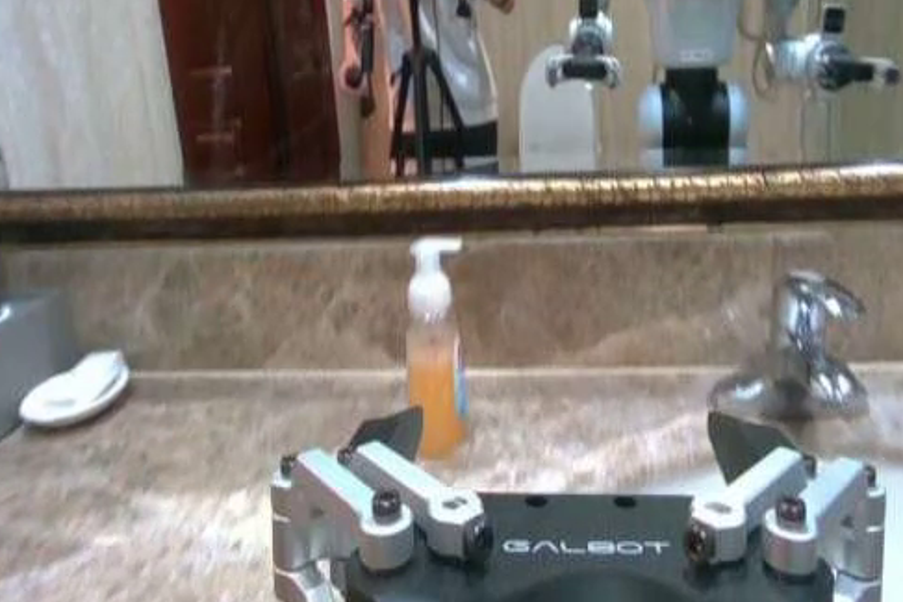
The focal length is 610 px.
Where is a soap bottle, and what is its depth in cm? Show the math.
Position in the image: (431, 339)
Edges: (406, 349), (459, 347)
Size in pixels = sqrt((459 - 406)^2 + (349 - 347)^2) = 53 px
Physical size ≈ 5.2 cm
Depth = focal length * physical size / size in pixels = 610 * 5.2 / 53 = 59.8 cm
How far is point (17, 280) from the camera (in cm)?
73.0
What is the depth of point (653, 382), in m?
0.68
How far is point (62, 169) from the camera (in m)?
1.09
